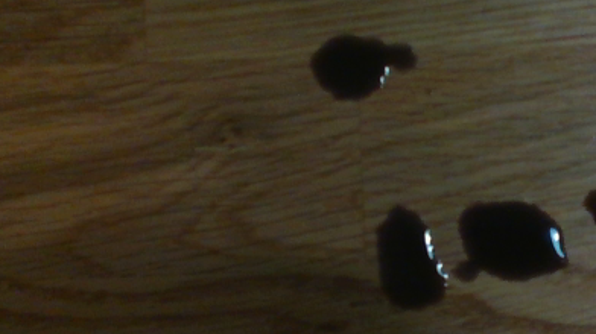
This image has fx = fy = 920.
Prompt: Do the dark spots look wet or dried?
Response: They look wet and glossy.

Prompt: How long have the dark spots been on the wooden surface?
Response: Can't tell from the photo.

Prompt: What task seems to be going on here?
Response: Possibly cleaning up a spill.

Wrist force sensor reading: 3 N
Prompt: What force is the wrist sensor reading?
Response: 3 N

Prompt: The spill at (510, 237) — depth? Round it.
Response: 22 cm from the camera.

